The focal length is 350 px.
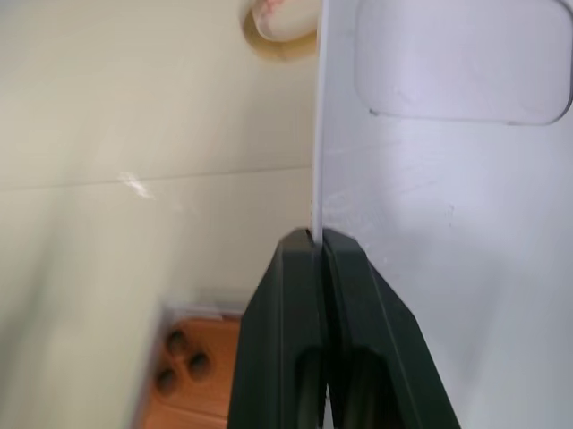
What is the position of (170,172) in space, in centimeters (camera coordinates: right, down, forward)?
(-9.5, -3.5, 30.0)

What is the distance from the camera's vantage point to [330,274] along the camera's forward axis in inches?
2.81

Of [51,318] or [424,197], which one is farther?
[51,318]

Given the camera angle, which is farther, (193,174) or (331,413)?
(193,174)

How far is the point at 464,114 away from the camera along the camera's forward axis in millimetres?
137

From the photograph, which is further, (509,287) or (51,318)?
(51,318)

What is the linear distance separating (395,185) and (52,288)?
30.2 cm

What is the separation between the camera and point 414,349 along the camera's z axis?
6.1 cm

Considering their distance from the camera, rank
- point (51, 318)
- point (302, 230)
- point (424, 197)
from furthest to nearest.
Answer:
point (51, 318)
point (424, 197)
point (302, 230)

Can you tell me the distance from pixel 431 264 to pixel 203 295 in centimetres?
15.6

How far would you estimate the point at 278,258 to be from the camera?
0.076 meters

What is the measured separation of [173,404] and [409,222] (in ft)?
0.515

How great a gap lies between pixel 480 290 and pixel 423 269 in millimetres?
18

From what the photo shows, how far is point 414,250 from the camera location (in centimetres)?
11.8

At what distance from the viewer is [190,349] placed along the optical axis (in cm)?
18.9

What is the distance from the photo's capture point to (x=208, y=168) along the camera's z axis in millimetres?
284

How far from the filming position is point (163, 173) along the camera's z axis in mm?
303

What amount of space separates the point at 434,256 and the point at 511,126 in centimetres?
6.3

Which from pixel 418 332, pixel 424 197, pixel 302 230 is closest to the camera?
pixel 418 332

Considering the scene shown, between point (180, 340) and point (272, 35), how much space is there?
0.264 metres

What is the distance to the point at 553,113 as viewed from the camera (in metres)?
0.136

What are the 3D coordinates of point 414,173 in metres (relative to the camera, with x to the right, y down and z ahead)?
(0.049, -0.015, 0.130)

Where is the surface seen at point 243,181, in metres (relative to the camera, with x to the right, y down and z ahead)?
(-0.028, -0.024, 0.261)
